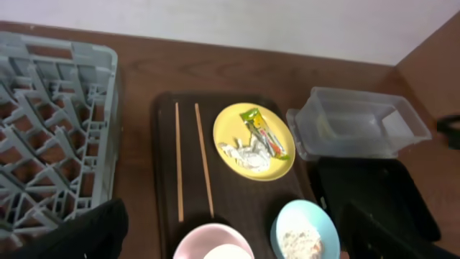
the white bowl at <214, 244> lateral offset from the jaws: 2.5 centimetres to the left
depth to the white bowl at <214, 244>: 35.8 centimetres
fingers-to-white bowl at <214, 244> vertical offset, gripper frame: 24.4 centimetres down
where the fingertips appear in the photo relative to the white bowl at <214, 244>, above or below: above
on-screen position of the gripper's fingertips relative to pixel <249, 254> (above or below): above
